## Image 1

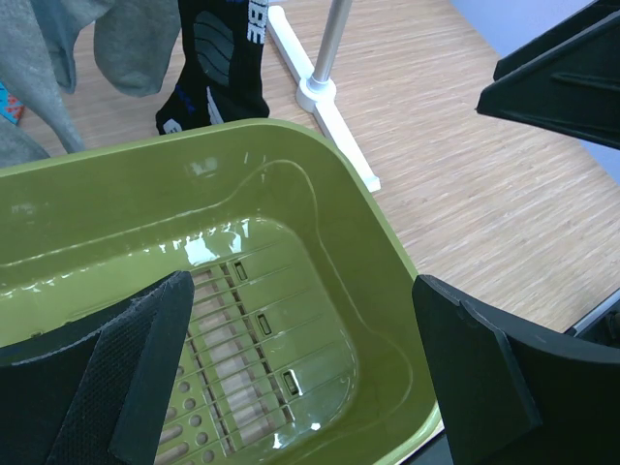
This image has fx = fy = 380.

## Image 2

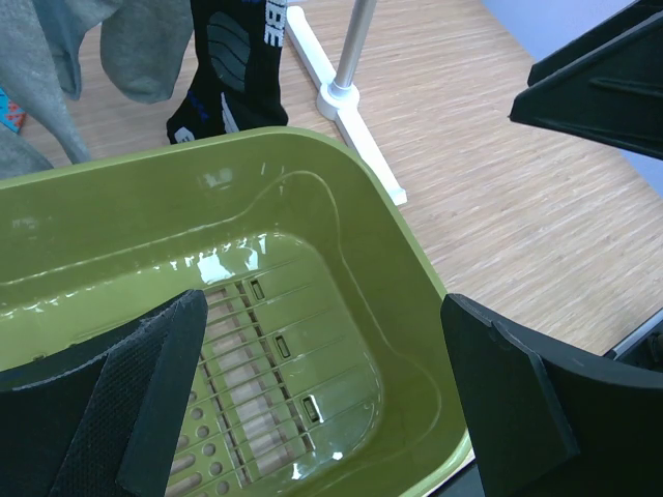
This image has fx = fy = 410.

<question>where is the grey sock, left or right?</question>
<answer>left</answer>
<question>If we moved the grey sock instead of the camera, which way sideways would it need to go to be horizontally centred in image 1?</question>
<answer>right</answer>
